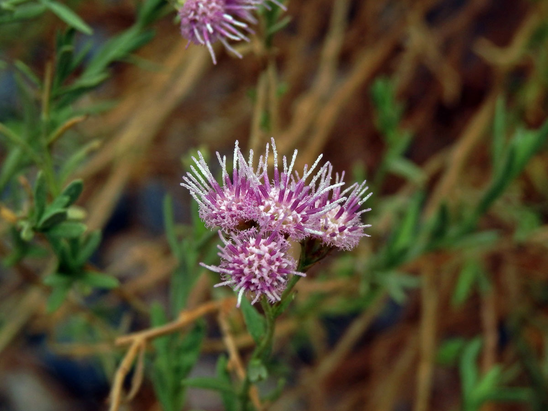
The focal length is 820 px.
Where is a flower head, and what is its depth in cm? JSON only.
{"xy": [255, 264], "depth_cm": 11.7}
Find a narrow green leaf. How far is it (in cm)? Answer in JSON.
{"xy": [498, 133], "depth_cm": 18.3}
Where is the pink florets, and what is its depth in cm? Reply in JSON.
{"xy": [273, 217], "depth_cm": 11.8}
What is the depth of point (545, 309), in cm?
25.1
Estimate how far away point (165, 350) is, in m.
0.159
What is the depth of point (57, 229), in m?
0.140
